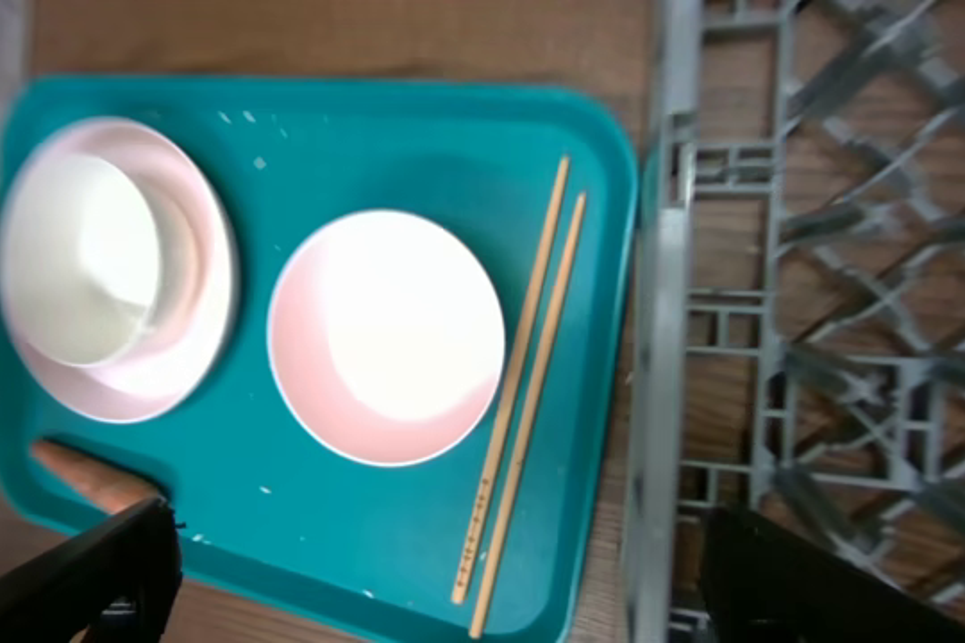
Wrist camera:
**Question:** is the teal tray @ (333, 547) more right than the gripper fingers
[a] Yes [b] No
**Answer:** [b] No

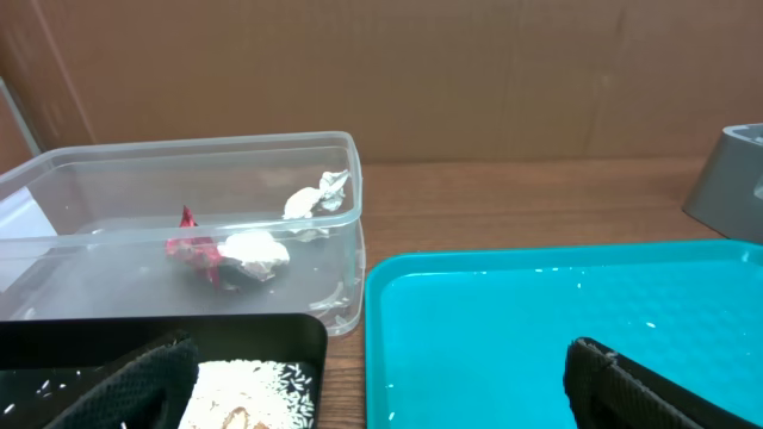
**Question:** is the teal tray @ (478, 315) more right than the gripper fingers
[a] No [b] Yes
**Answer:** [b] Yes

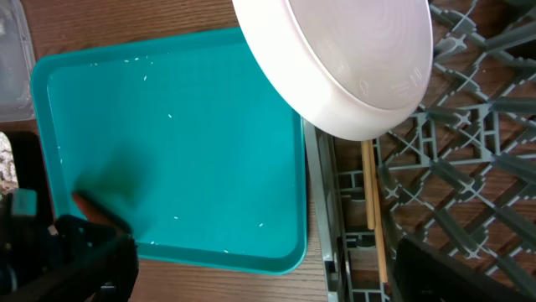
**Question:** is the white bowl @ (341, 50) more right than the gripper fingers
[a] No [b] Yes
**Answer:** [b] Yes

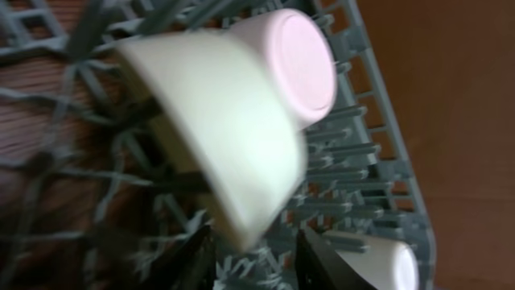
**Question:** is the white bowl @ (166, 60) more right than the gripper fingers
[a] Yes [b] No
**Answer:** [b] No

